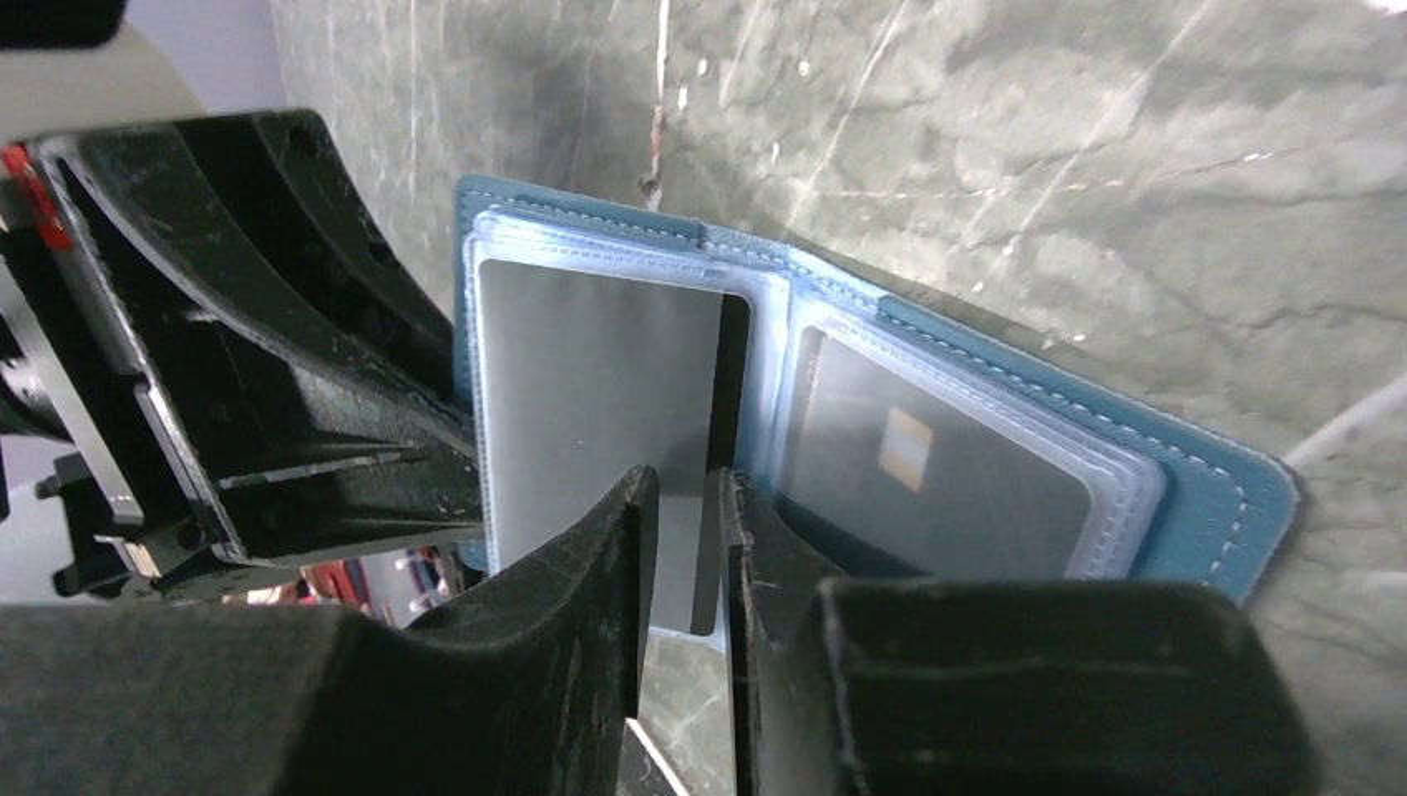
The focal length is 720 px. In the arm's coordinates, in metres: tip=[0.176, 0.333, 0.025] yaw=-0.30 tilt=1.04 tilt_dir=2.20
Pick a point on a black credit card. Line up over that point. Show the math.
Black credit card: at (916, 496)
Where the gripper would land: (688, 484)
Offset right in the picture ≈ 0.051 m
Offset up in the picture ≈ 0.016 m
Picture right, in the arm's axes = (cos(yaw), sin(yaw)) = (cos(-0.30), sin(-0.30)) = (0.955, -0.296)
Picture up, in the arm's axes = (-sin(yaw), cos(yaw)) = (0.296, 0.955)
Move = offset right × picture right + offset up × picture up = 0.051 × (0.955, -0.296) + 0.016 × (0.296, 0.955) = (0.053, 0.000) m
Target = tip + move = (0.176, 0.333) + (0.053, 0.000) = (0.229, 0.333) m
Length of the move = √(0.053² + 0.000²) = 0.053 m
Lined up to begin with (within 0.02 m)? 0.053 ≥ 0.02, so no
